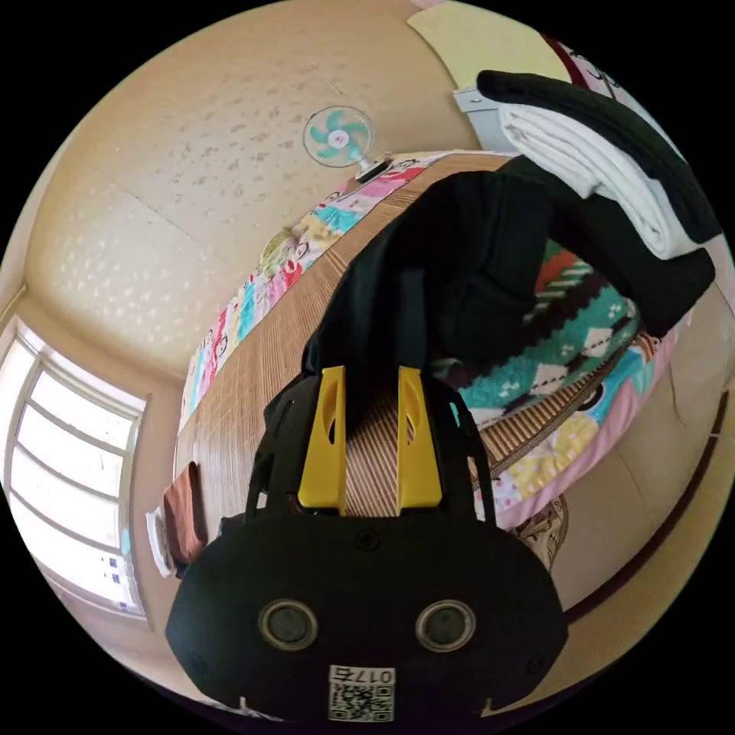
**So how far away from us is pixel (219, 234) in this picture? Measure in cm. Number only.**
138.1

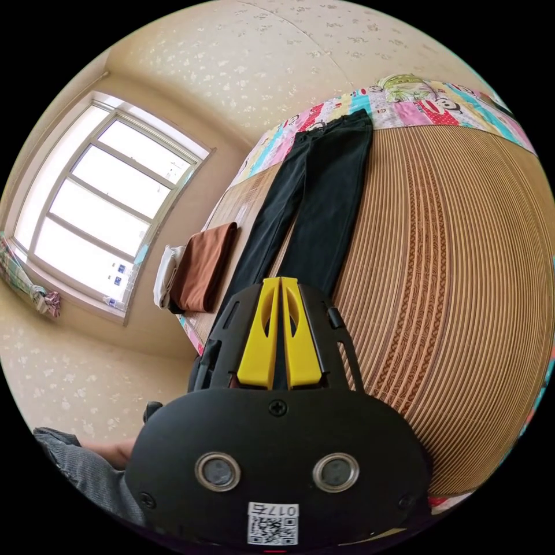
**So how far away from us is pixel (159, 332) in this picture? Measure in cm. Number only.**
157.6

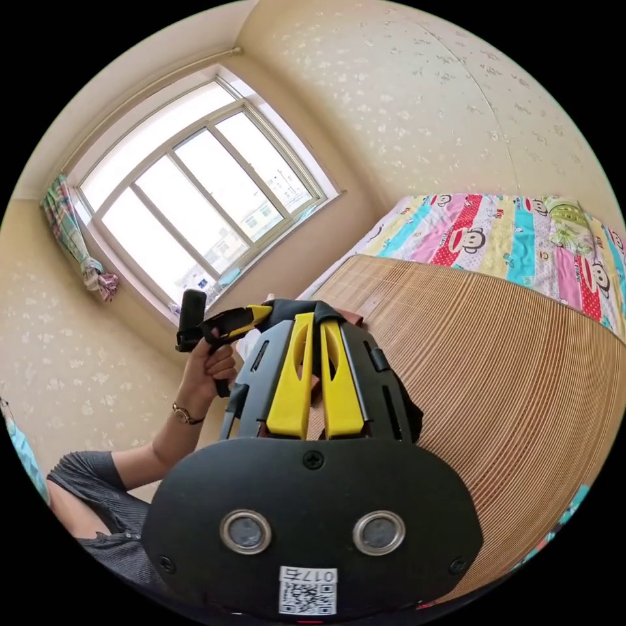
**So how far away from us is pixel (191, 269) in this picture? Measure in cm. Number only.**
158.0

